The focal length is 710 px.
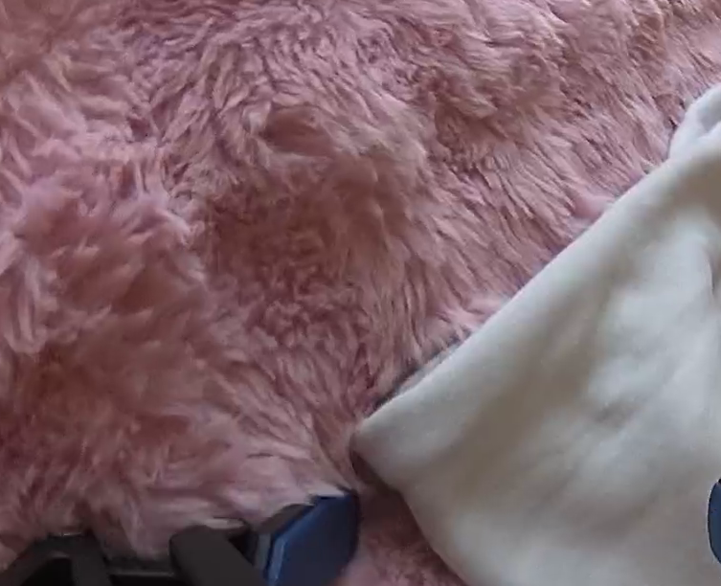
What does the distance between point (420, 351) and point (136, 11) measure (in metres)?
0.090

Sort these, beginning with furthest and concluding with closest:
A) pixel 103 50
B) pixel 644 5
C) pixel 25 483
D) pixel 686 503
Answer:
1. pixel 644 5
2. pixel 686 503
3. pixel 103 50
4. pixel 25 483

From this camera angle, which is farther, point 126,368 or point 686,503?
point 686,503

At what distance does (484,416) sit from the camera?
14.8 cm

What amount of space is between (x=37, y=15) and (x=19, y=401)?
67 mm

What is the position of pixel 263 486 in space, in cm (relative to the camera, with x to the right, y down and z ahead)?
(-1.7, 3.2, 11.5)

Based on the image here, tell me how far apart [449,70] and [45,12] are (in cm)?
10.5

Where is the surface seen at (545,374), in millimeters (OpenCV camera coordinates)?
(44, 19, 163)

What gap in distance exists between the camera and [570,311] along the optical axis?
0.175 meters

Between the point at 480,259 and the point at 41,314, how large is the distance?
0.339ft

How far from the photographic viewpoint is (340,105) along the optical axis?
14.7cm

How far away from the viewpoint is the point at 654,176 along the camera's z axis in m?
0.217

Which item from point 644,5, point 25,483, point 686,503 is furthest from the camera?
point 644,5

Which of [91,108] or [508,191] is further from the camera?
[508,191]

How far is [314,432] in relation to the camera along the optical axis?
12.5cm

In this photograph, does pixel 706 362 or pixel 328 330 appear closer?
pixel 328 330

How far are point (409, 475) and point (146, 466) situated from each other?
0.051 meters

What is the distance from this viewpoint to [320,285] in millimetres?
134

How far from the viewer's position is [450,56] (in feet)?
0.593

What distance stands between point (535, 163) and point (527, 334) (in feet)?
0.189

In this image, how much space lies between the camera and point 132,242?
0.112 metres

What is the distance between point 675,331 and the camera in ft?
0.645

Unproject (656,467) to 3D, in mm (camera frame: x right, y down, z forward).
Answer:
(76, 47, 171)
